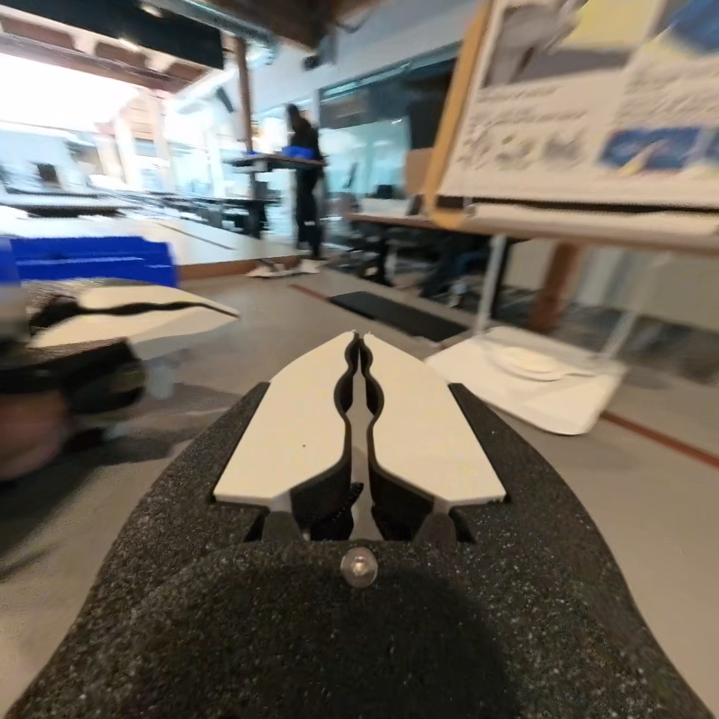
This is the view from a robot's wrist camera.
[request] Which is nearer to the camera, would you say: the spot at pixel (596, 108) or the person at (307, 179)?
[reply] the spot at pixel (596, 108)
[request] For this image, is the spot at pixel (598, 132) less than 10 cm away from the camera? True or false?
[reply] false
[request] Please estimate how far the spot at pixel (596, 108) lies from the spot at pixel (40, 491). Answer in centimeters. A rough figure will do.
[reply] ~52 cm
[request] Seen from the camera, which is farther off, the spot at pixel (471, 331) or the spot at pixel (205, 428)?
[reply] the spot at pixel (471, 331)
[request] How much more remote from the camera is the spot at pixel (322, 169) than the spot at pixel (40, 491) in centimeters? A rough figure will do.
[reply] ~309 cm
